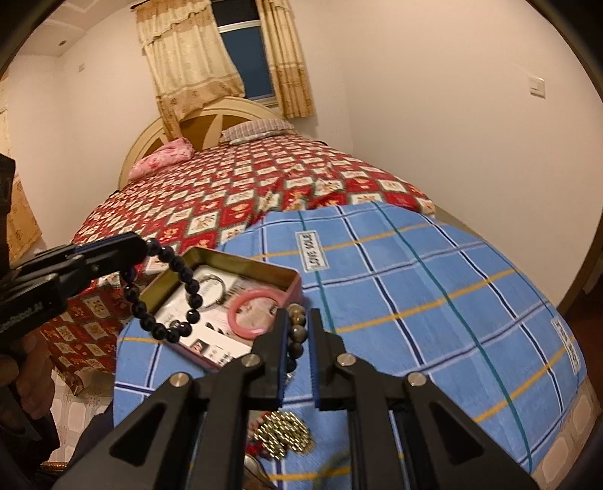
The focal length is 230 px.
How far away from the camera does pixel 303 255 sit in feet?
1.208

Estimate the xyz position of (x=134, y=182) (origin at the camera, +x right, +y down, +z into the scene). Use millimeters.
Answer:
(-1360, -636, 1547)

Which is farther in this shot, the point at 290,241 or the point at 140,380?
the point at 290,241

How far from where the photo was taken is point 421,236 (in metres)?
0.342

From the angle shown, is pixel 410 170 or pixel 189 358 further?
pixel 410 170

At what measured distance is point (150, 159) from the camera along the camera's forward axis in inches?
60.24

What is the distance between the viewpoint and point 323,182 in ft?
1.897

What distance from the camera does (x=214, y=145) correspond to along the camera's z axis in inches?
76.70

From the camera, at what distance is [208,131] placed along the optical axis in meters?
1.867

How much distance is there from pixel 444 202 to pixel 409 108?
711mm

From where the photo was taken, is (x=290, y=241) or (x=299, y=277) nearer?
(x=299, y=277)

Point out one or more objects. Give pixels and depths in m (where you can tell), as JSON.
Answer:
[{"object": "metal tin", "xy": [225, 259], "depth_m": 0.336}, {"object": "pink pillow", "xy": [162, 158], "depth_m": 1.548}, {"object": "pink bangle", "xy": [256, 308]}, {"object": "grey-brown bead bracelet", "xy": [296, 332]}, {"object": "thin silver ring bracelet", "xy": [211, 288]}, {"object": "red patterned cover", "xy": [245, 176], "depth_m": 0.848}]

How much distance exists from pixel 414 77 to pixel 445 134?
46.2 centimetres

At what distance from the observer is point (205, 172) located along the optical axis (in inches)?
42.12

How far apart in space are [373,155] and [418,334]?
7.025ft

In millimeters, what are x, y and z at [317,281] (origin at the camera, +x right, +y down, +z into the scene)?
(32, 34, 322)

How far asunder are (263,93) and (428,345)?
2.418m

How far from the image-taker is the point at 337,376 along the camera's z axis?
0.074m
